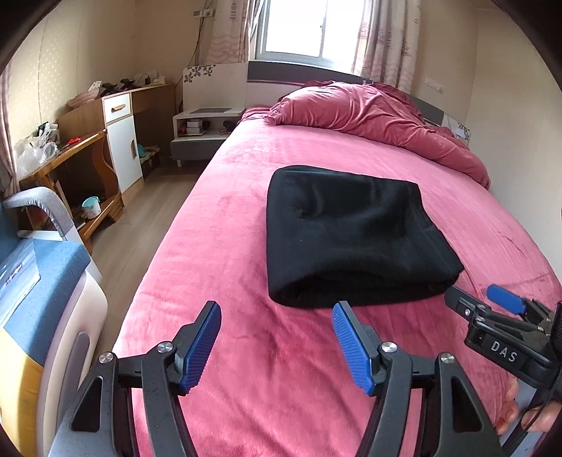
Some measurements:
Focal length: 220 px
If I'm looking through this camera, how far away is the surface at column 425, row 198? Roughly is fine. Answer: 21 in
If I'm looking through this camera, how far away is the surface at column 221, row 376? Roughly is fine. Answer: 7 in
If I'm looking through this camera, how far away is the surface at column 415, row 154? Roughly is fine. Answer: 38 in
If I'm looking through this camera, how far away is the surface at column 242, row 294? Roughly is fine. Answer: 10 in
If I'm looking through this camera, how far away is the surface at column 152, row 89? Roughly is fine. Answer: 49 in
